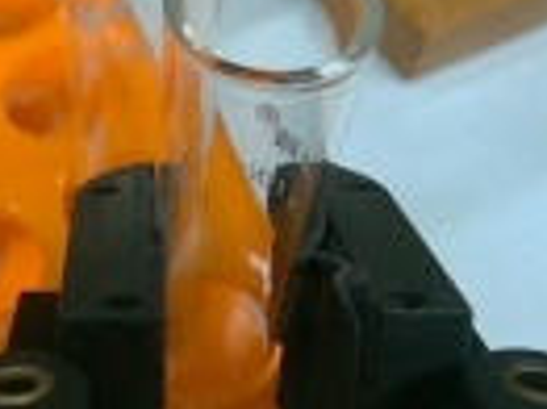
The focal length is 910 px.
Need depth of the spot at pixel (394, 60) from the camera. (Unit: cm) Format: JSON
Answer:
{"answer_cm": 20.7}
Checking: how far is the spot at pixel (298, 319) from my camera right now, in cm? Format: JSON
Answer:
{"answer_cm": 8.7}
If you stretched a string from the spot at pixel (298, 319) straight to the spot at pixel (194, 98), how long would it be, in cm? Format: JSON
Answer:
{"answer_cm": 3.1}
